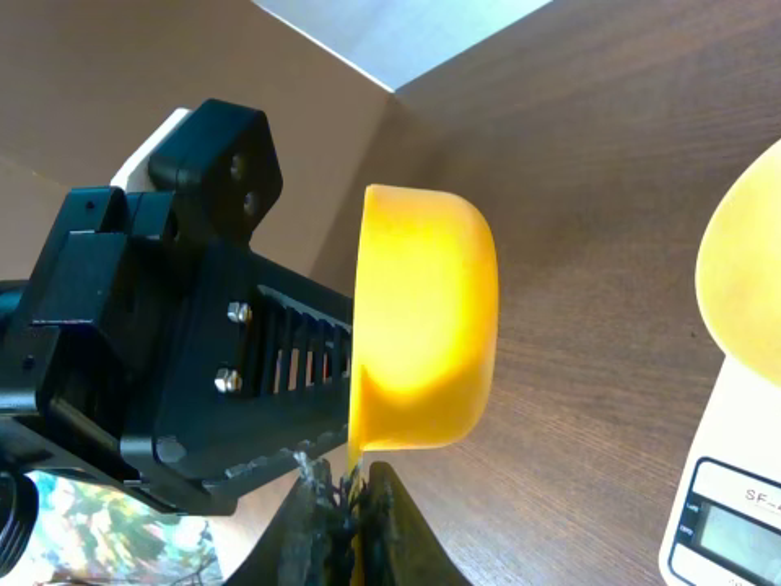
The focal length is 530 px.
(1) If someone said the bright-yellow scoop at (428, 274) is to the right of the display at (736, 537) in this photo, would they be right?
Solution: no
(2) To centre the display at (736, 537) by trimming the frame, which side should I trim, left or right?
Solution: left
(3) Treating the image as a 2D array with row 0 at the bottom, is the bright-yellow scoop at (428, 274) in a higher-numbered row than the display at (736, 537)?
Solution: yes
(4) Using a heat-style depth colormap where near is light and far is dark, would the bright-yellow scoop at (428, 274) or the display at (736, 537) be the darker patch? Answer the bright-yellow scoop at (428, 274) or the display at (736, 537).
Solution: the display
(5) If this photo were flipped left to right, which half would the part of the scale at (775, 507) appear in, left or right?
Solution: left
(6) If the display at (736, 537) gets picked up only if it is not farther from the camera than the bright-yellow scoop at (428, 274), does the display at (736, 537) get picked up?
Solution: no
